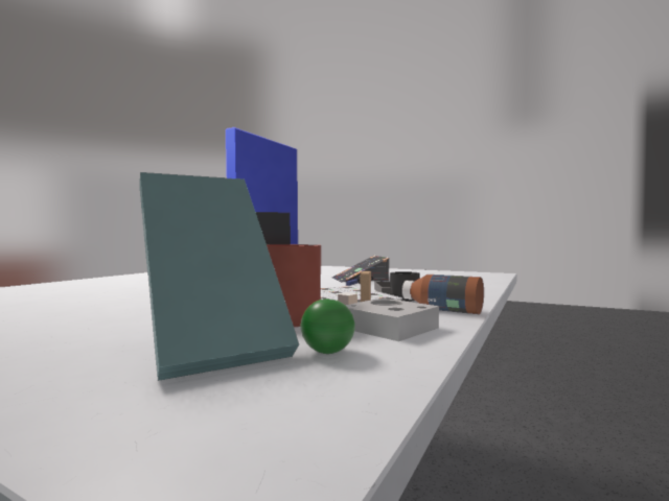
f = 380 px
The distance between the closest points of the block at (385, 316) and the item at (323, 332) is 57 mm.
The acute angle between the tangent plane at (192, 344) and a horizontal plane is 47 degrees.
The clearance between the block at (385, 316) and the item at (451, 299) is 74 mm.
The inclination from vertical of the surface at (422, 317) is 0 degrees.
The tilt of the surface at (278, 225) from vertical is 0 degrees.
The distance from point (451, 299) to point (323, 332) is 281 mm.
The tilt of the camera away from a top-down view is 88 degrees.
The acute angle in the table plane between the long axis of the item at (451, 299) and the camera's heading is 56 degrees.
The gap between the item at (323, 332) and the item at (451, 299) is 225 mm.
